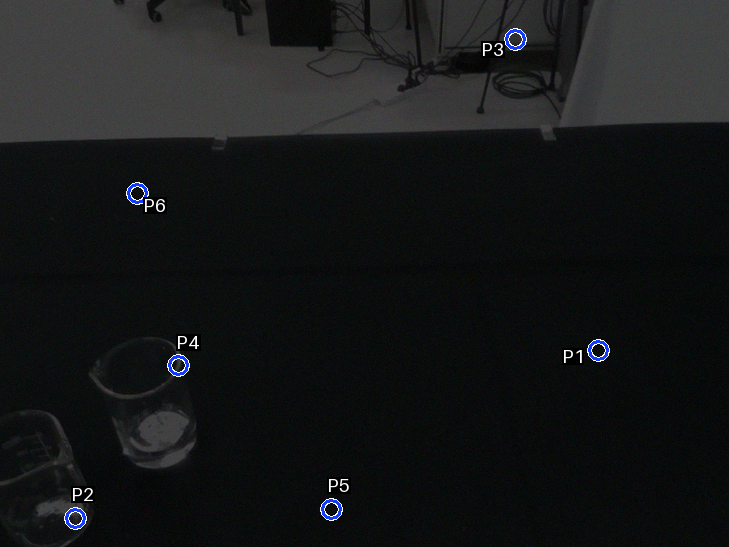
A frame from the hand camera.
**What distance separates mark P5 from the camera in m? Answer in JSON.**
{"result_m": 0.579}

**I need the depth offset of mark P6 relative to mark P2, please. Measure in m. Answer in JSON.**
{"result_m": 0.403}

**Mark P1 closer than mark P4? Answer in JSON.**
{"result": false}

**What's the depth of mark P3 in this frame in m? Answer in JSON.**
{"result_m": 2.978}

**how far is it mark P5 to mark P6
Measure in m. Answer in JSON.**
{"result_m": 0.564}

